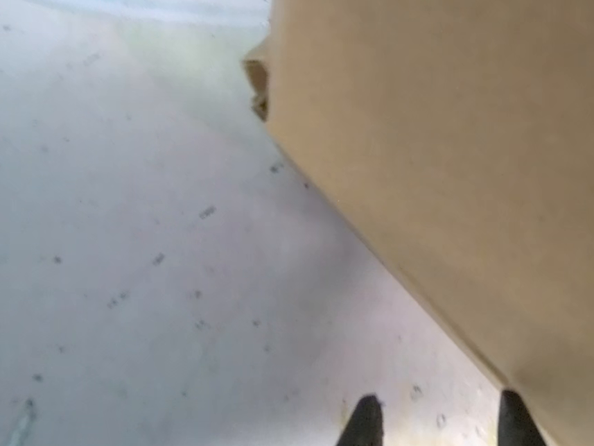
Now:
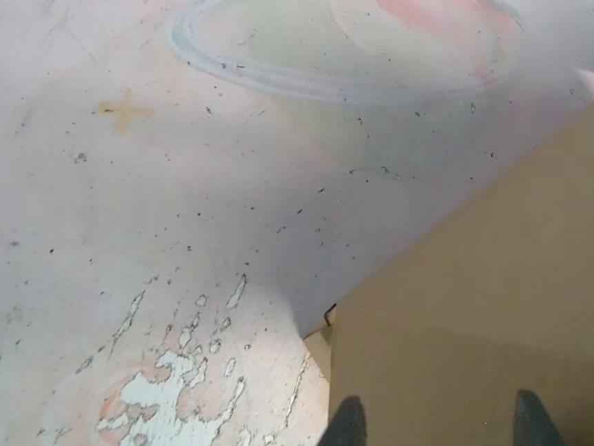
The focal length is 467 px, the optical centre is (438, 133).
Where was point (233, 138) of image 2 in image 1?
[26, 116]
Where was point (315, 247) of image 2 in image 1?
[187, 332]
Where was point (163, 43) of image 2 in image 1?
out of view
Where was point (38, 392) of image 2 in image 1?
out of view
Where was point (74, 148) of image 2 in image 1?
out of view
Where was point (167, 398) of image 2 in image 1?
out of view
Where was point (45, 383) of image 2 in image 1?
out of view
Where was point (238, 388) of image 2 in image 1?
out of view
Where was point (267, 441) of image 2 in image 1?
out of view
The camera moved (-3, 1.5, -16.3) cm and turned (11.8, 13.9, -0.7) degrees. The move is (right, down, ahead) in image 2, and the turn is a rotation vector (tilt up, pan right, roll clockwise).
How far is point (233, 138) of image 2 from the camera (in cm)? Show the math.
Same point in image 1: (26, 116)
Lens distortion: small
Corrected for the turn = (26, 116) rotated by (-11.8, -13.9, 0.7) degrees = (-247, 216)
Disparity in x = -247 - 233 = -480 px
Pixels from centre = -247 - 438 = -685 px
Depth = (focal length · move right - pixels from centre · move ahead) / disparity = (467 · (-3) - (-685) · (-16.3)) / (-480) = (-1401 - 11165.5) / (-480) = -12566.5 / (-480) = 26.2 cm
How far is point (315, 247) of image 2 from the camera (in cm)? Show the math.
Same point in image 1: (187, 332)
Lens distortion: small, but non-square pixels can throw off triangulation
Depth by eye ≈ 26.0 cm
